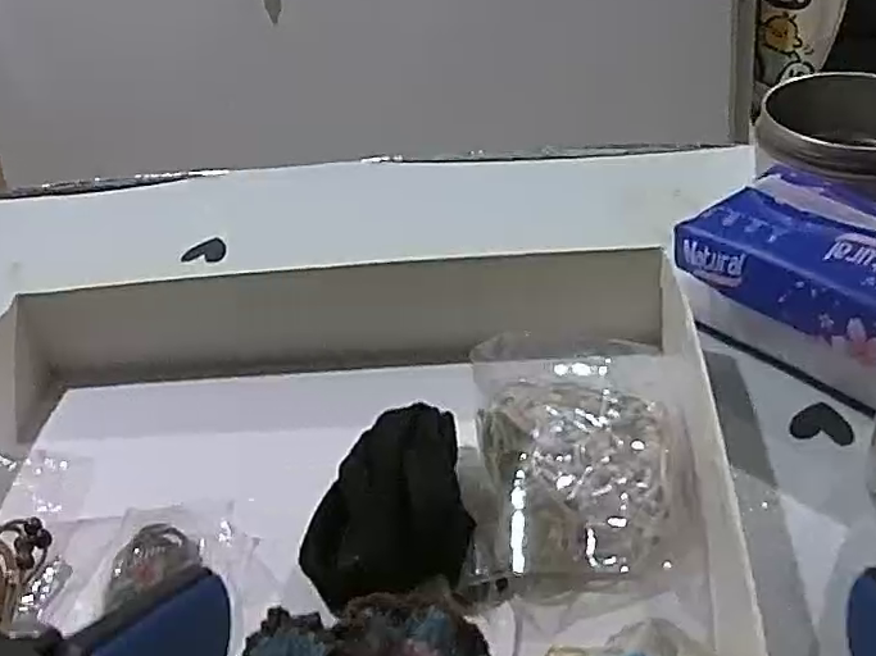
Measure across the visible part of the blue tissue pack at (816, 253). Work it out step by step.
Physical size ~ 8.3 cm
Edge pixels: (766, 355), (849, 190)
Size in pixels = sqrt((849 - 766)**2 + (355 - 190)**2) = 185 px
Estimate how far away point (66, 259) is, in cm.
54.4
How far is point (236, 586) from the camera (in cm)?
34.1
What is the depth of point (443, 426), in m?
0.347
